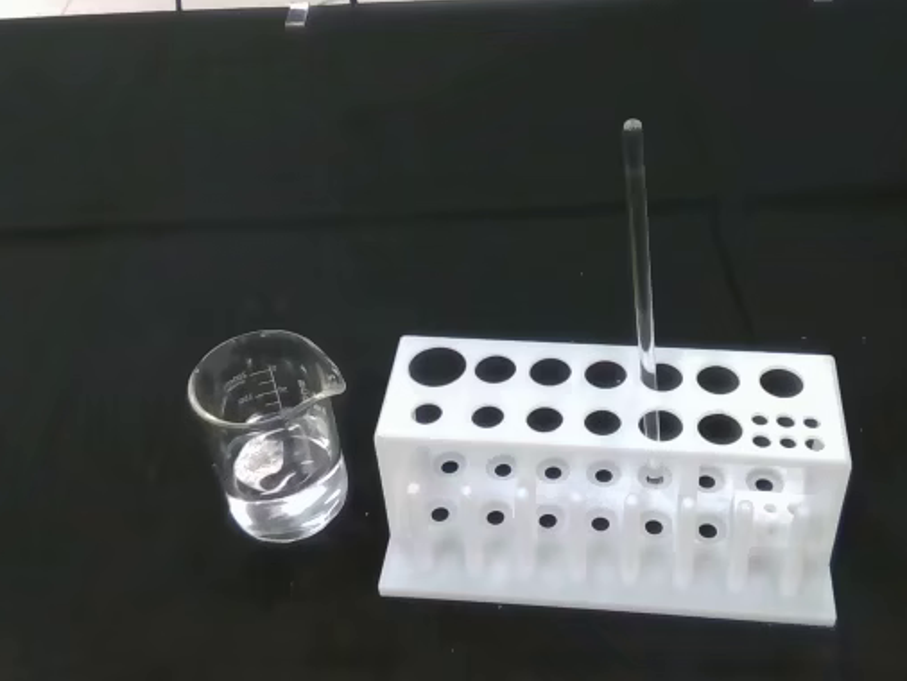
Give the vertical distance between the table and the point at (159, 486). 0.0 cm
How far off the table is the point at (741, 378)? 8.9 cm
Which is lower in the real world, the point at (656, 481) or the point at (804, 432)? the point at (656, 481)
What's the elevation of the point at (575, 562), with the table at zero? 1.9 cm
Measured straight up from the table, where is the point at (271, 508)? 3.0 cm
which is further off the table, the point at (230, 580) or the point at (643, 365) the point at (643, 365)
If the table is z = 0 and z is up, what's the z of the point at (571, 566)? 1.6 cm
